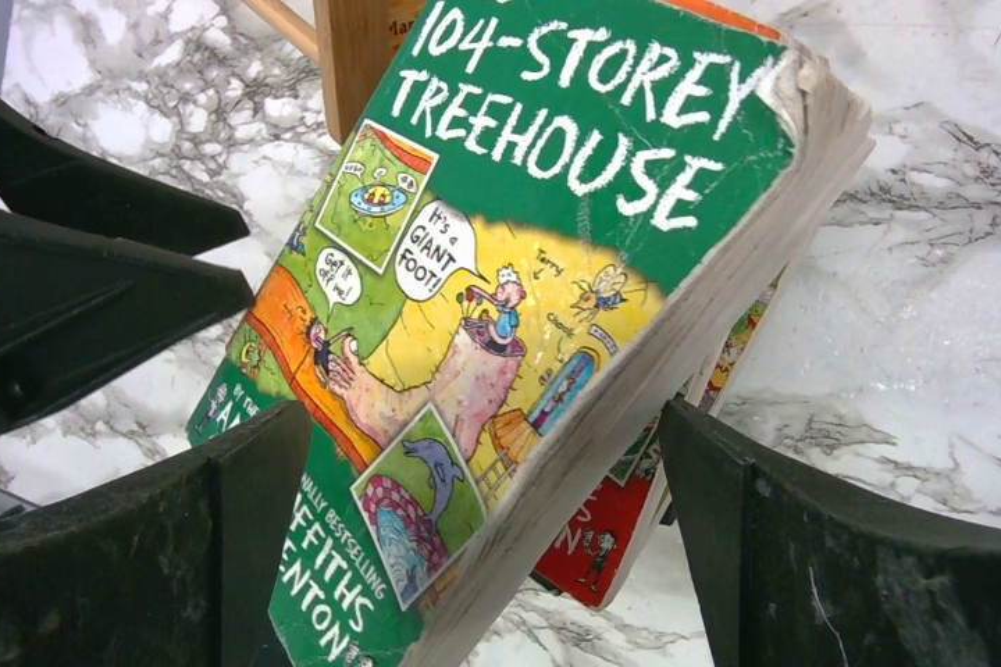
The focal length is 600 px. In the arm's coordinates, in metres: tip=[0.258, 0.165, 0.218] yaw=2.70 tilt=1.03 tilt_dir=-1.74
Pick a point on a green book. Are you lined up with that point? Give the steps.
Green book: at (599, 159)
Where the gripper would land if lowered straight down: (480, 411)
Offset right in the image ≈ 0.033 m
Offset up in the image ≈ 0.057 m
Image right, in the arm's axes = (cos(yaw), sin(yaw)) = (cos(2.70), sin(2.70)) = (-0.904, 0.427)
Image up, in the arm's axes = (-sin(yaw), cos(yaw)) = (-0.427, -0.904)
Move = offset right · image right + offset up · image up = 0.033 · (-0.904, 0.427) + 0.057 · (-0.427, -0.904) = (-0.054, -0.037) m
Goal = tip + move = (0.258, 0.165) + (-0.054, -0.037) = (0.204, 0.128) m
Length of the move = √((-0.054)² + (-0.037)²) = 0.065 m
Lined up (within 0.02 m)? 0.065 ≥ 0.02, so no
